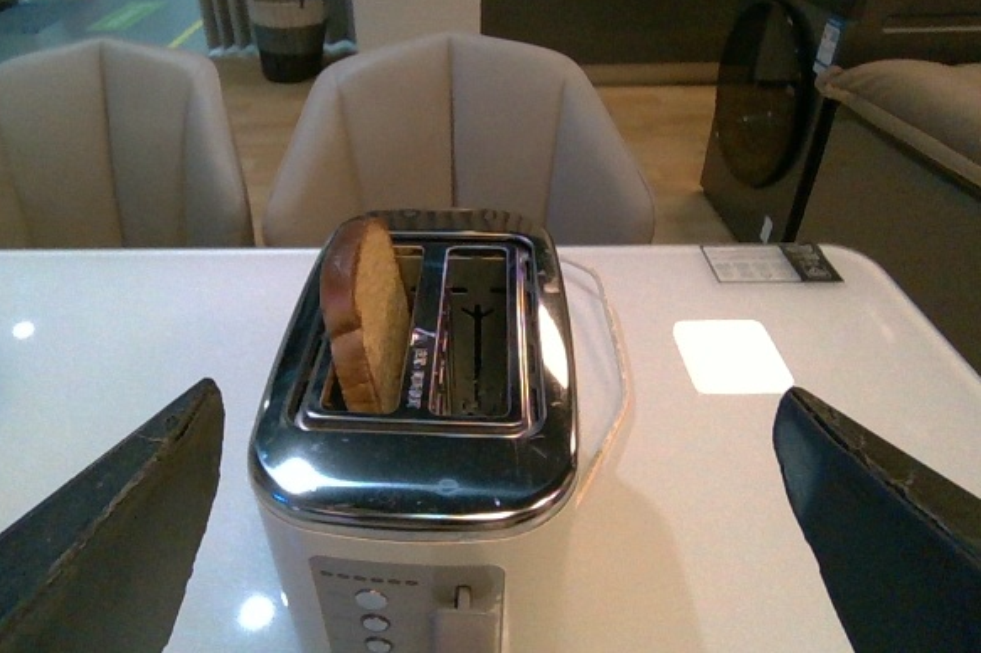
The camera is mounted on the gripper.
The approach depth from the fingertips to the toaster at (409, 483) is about 11.7 centimetres.
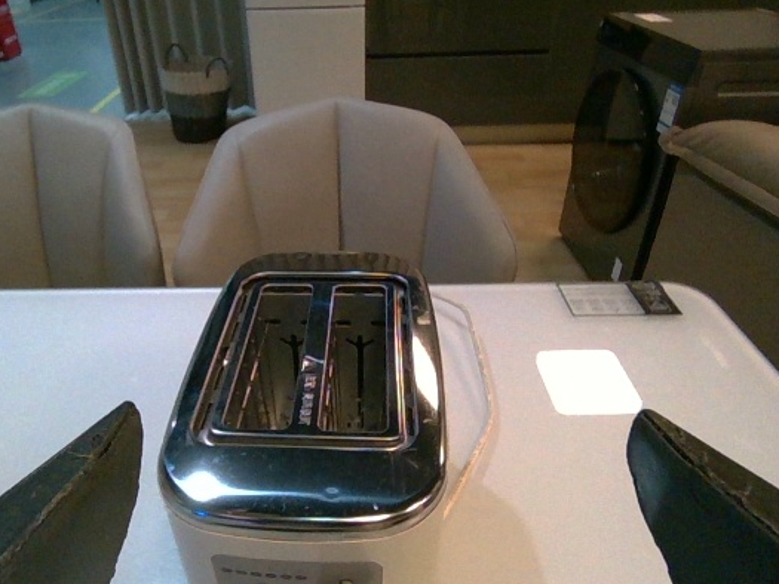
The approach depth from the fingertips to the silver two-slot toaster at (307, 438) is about 15.3 centimetres.
